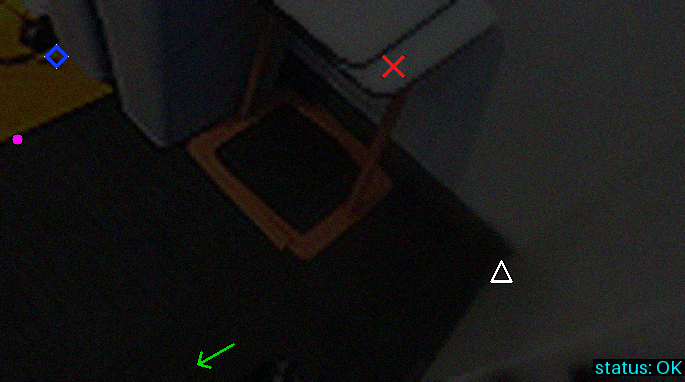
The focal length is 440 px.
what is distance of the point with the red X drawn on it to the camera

Relative to the camera, the point with the red X drawn on it sits at a depth of 725 mm.

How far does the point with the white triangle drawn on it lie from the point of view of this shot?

Measured from the camera, the point with the white triangle drawn on it is 1253 mm away.

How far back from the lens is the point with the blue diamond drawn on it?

From where the picture was taken, the point with the blue diamond drawn on it is about 1212 mm away.

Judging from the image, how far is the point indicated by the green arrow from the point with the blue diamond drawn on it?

The point indicated by the green arrow and the point with the blue diamond drawn on it sit about 922 mm from each other.

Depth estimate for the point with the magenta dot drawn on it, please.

The estimated depth of the point with the magenta dot drawn on it from the camera is 1074 mm.

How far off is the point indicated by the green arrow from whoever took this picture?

The point indicated by the green arrow lies at roughly 949 mm from the camera.

